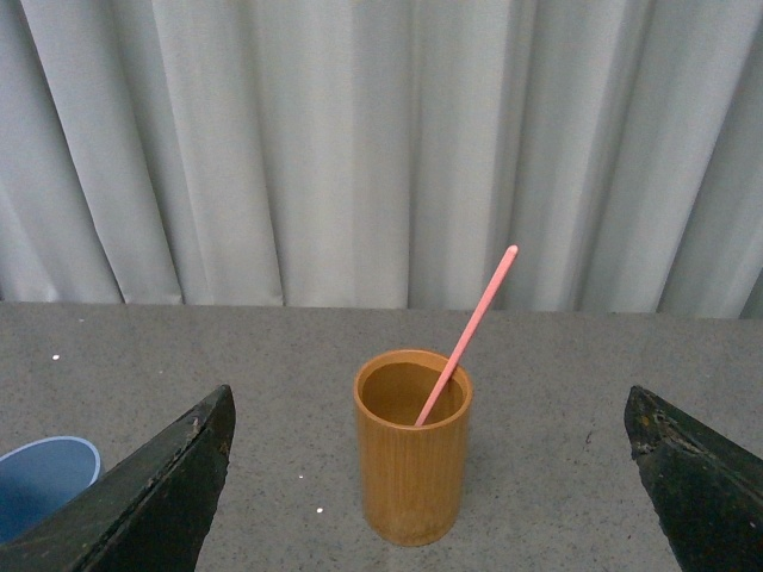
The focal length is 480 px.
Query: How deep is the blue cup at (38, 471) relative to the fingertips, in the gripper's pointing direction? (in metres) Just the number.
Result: 0.122
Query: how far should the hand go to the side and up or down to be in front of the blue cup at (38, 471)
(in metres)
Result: 0.224 to the left, then 0.176 down
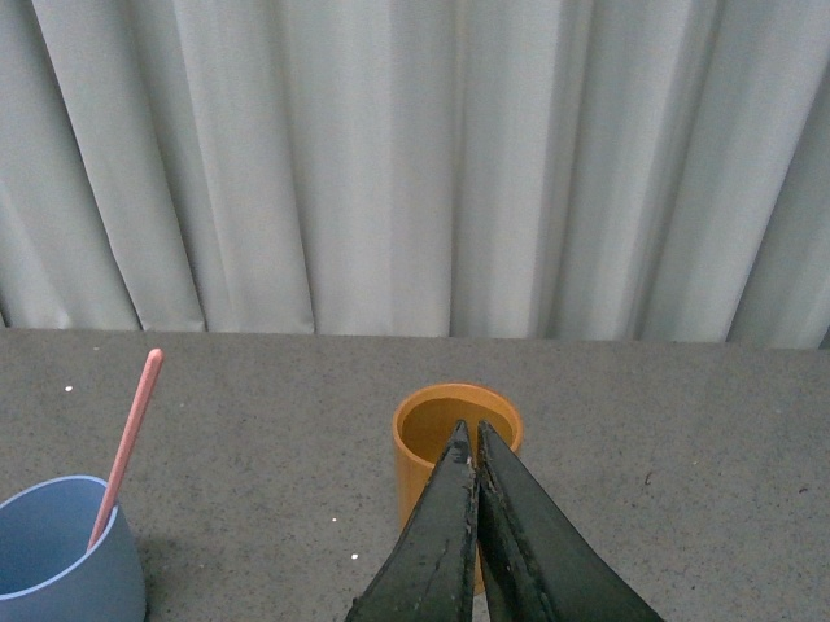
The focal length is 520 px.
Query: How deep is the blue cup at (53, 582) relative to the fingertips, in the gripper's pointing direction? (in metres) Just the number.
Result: 0.074
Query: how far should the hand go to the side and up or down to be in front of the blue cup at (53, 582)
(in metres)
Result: 0.184 to the left, then 0.166 down
